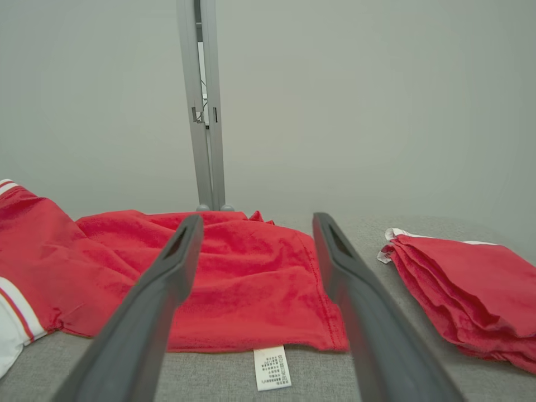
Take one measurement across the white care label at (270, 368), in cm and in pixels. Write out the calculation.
Physical size ≈ 2.5 cm
Edge pixels: (255, 370), (287, 366)
Size in the image = √((287 − 255)² + (370 − 366)²) = 32 px
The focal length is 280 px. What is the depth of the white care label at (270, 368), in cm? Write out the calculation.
Depth = focal length × physical size / size in the image = 280 × 2.5 / 32 = 21.9 cm
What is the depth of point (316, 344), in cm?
22.4
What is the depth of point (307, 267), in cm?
30.6
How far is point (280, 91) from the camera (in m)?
0.640
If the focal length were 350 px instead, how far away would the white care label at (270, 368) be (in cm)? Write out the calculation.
Depth = focal length × physical size / size in the image = 350 × 2.5 / 32 = 27.3 cm
